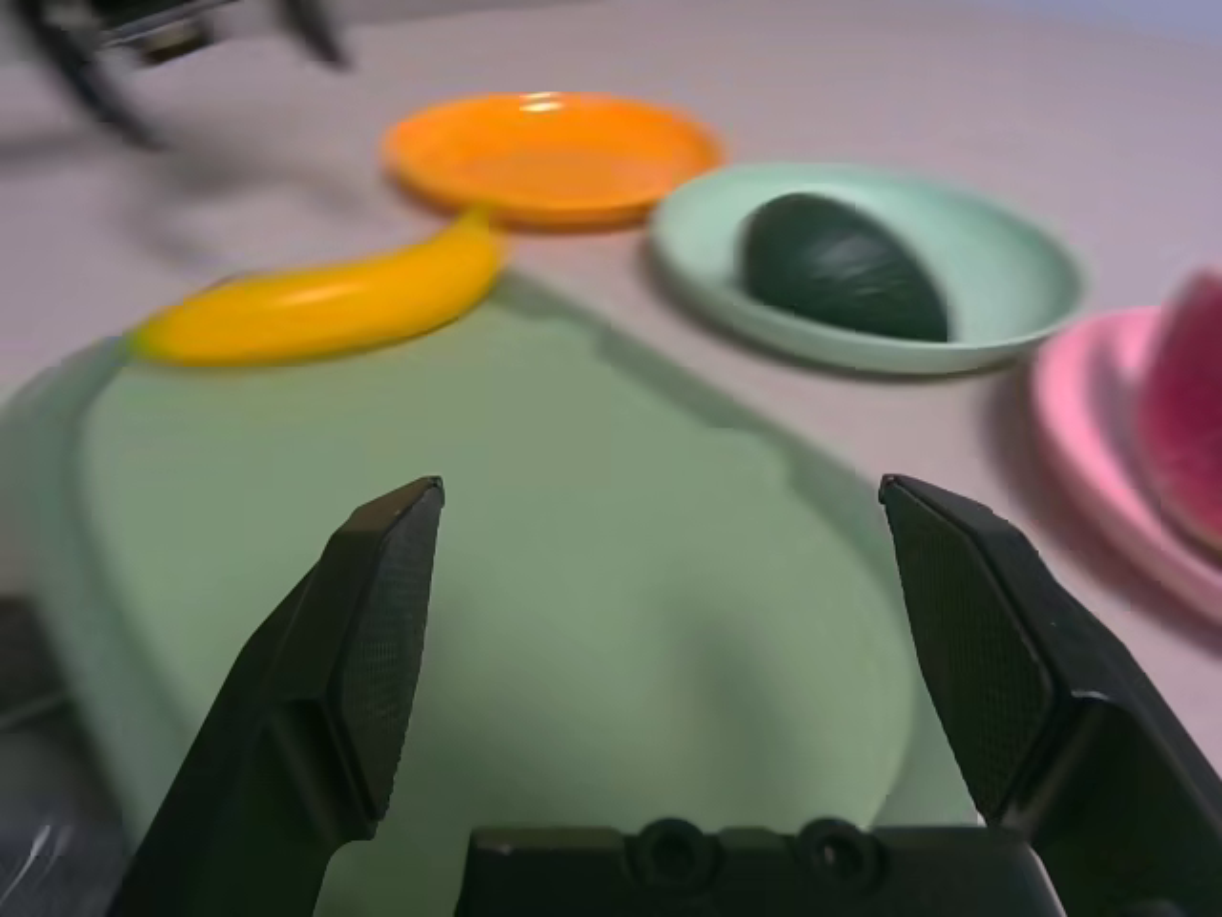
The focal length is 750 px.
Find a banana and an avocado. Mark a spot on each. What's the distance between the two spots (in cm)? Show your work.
Banana: pixel (388, 297), depth ≈ 29.0 cm
Avocado: pixel (816, 258), depth ≈ 28.7 cm
Difference in the image plane ≈ 16.5 cm
Depth difference = 29.0 - 28.7 = 0.3 cm
Straight-line distance = √(difference in the image plane² + depth difference²) = √(16.5² + 0.3²) = 16.5 cm
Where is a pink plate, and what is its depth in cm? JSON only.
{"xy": [1089, 371], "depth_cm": 28.5}
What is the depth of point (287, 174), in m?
0.42
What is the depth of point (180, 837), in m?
0.06
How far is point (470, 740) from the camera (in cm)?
17.2
